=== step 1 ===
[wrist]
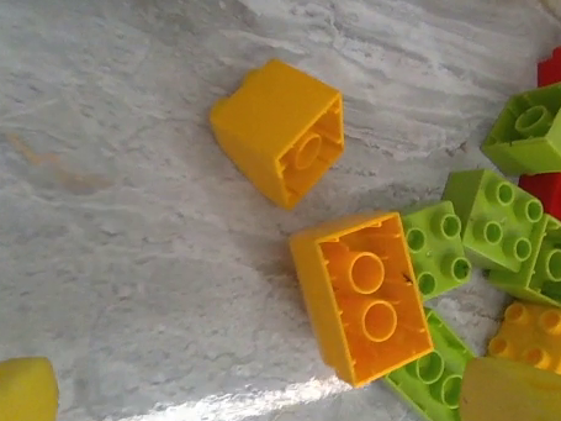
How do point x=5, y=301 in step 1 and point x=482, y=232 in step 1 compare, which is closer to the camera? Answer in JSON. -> {"estimate": "point x=5, y=301 in step 1"}
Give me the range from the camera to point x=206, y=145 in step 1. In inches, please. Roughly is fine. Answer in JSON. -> {"estimate_in": 6}
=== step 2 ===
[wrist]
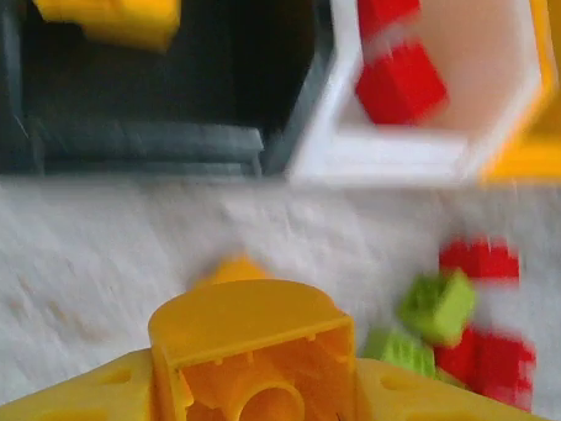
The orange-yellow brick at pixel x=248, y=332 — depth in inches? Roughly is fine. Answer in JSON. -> {"estimate_in": 3}
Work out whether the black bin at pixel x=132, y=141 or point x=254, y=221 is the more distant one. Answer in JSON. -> {"estimate": "point x=254, y=221"}
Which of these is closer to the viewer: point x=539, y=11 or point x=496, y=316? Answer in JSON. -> {"estimate": "point x=539, y=11"}
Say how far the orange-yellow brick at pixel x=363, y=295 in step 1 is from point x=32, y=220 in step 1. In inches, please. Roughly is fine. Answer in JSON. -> {"estimate_in": 4}
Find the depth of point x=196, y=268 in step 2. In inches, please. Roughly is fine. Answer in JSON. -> {"estimate_in": 9}
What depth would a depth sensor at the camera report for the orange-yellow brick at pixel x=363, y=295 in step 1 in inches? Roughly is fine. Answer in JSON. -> {"estimate_in": 6}
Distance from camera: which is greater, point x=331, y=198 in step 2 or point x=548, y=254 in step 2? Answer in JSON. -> {"estimate": "point x=548, y=254 in step 2"}
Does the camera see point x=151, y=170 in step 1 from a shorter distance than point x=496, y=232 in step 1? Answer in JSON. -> {"estimate": true}
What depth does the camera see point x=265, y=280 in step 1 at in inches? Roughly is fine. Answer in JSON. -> {"estimate_in": 7}
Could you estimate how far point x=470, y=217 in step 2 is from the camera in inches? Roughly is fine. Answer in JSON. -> {"estimate_in": 13}
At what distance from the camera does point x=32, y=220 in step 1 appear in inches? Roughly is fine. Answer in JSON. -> {"estimate_in": 6}
